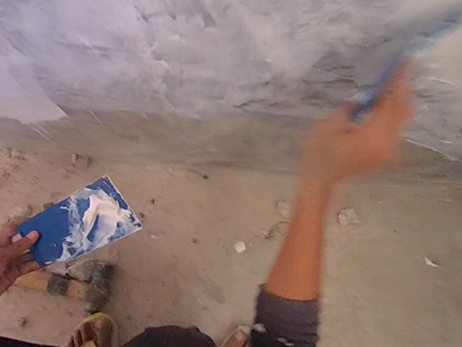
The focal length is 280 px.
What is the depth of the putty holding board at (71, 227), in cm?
43.3
